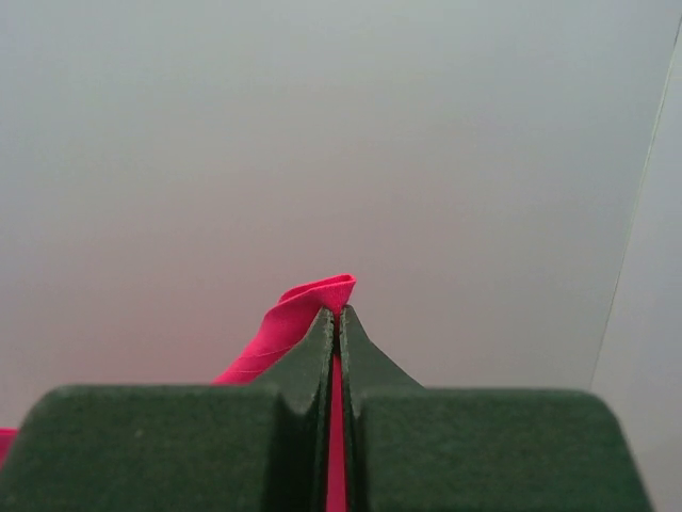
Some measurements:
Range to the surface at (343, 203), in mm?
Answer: About 477 millimetres from the camera.
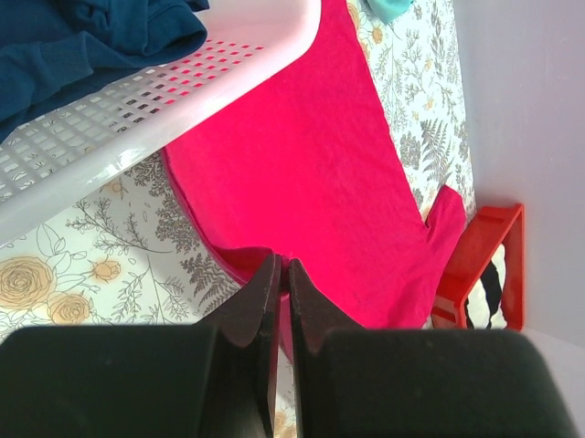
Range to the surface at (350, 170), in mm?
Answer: About 455 millimetres from the camera.
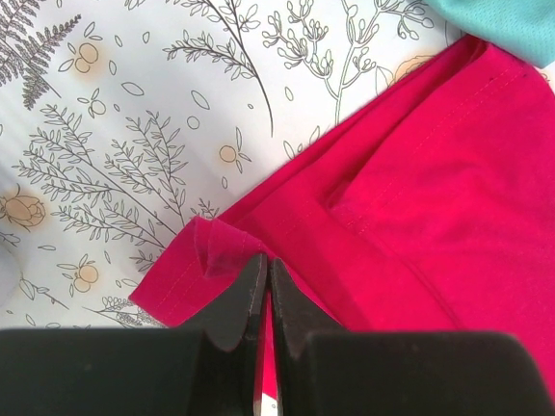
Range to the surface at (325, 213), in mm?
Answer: About 202 millimetres from the camera.
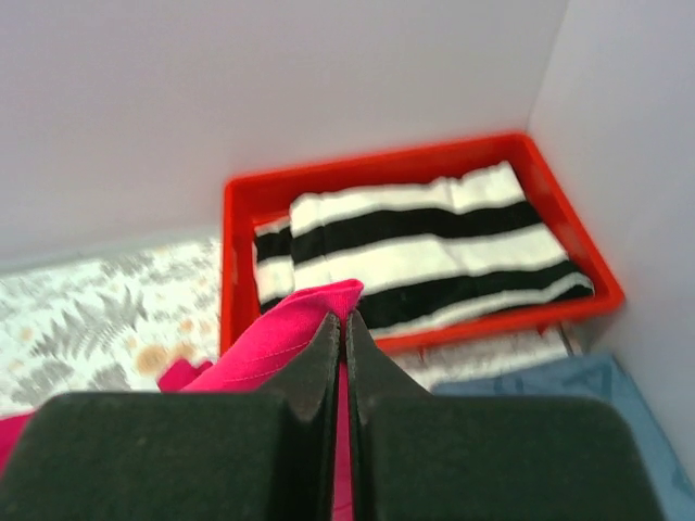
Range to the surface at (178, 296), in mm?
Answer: About 588 millimetres from the camera.
